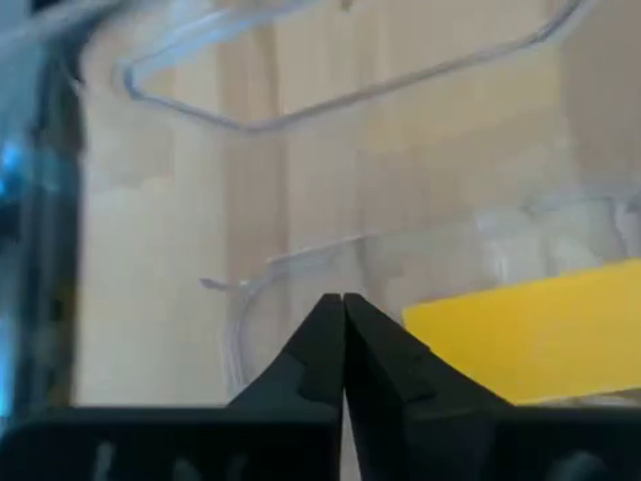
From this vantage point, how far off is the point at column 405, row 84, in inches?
Roughly 5.9 inches.
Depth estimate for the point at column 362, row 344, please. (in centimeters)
Roughly 7.8 centimeters.
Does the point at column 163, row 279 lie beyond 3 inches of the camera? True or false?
True.
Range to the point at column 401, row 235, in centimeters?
Roughly 14.4 centimeters.
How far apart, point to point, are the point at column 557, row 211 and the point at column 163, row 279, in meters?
Roughly 0.136 meters.
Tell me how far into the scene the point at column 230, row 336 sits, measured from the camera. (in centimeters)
Roughly 15.0 centimeters.
